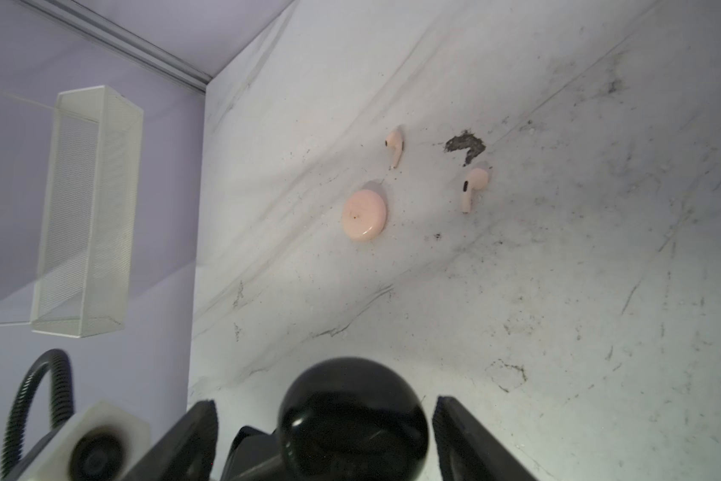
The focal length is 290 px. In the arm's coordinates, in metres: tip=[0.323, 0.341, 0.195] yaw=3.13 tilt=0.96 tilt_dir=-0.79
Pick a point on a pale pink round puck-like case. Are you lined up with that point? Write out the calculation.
Pale pink round puck-like case: at (363, 215)
Spot straight below the gripper: (323, 414)
Offset right in the picture ≈ -0.096 m (measured parallel to the ground, though from here the point appears right of the landing spot)
Offset up in the picture ≈ 0.110 m
Picture right, in the arm's axes = (cos(yaw), sin(yaw)) = (cos(3.13), sin(3.13)) = (-1.000, 0.012)
Picture up, in the arm's axes = (-sin(yaw), cos(yaw)) = (-0.012, -1.000)
Move = offset right × picture right + offset up × picture up = -0.096 × (-1.000, 0.012) + 0.110 × (-0.012, -1.000) = (0.095, -0.111) m
Target = tip + move = (0.323, 0.341) + (0.095, -0.111) = (0.418, 0.230) m
Distance to move = √(0.095² + (-0.111)²) = 0.146 m
Lined up (within 0.02 m)? 0.146 ≥ 0.02, so no
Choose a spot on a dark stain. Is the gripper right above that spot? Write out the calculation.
Dark stain: at (466, 142)
Spot straight below the gripper: (323, 414)
Offset right in the picture ≈ -0.005 m (measured parallel to the ground, though from here the point appears right of the landing spot)
Offset up in the picture ≈ 0.155 m
Picture right, in the arm's axes = (cos(yaw), sin(yaw)) = (cos(3.13), sin(3.13)) = (-1.000, 0.012)
Picture up, in the arm's axes = (-sin(yaw), cos(yaw)) = (-0.012, -1.000)
Move = offset right × picture right + offset up × picture up = -0.005 × (-1.000, 0.012) + 0.155 × (-0.012, -1.000) = (0.003, -0.155) m
Target = tip + move = (0.323, 0.341) + (0.003, -0.155) = (0.326, 0.186) m
Distance to move = √(0.003² + (-0.155)²) = 0.155 m
Lined up (within 0.02 m)? 0.155 ≥ 0.02, so no
